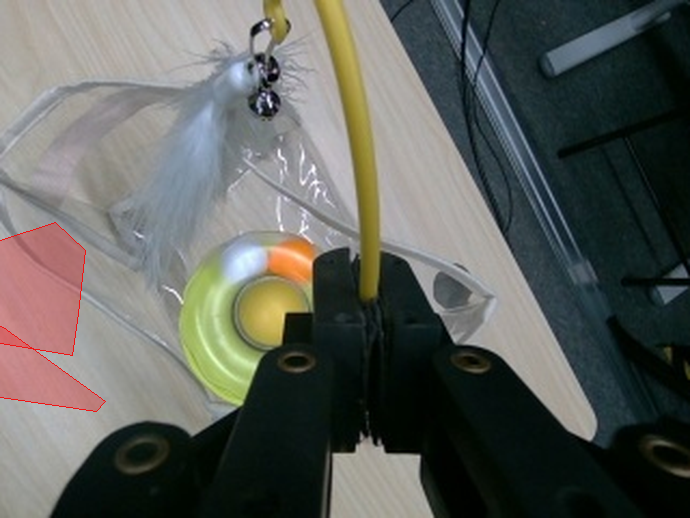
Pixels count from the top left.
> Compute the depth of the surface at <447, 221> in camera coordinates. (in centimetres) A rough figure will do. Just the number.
53
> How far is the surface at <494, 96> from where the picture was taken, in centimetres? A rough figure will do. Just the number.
132
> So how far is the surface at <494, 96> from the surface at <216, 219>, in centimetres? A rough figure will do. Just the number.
111
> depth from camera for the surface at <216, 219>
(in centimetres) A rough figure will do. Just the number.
44
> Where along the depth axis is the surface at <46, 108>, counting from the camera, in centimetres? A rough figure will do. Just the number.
30
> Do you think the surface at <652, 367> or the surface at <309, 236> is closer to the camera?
surface at <309, 236>
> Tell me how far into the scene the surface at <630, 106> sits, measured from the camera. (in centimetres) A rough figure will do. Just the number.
148
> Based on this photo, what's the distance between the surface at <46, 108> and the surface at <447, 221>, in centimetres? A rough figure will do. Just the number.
39
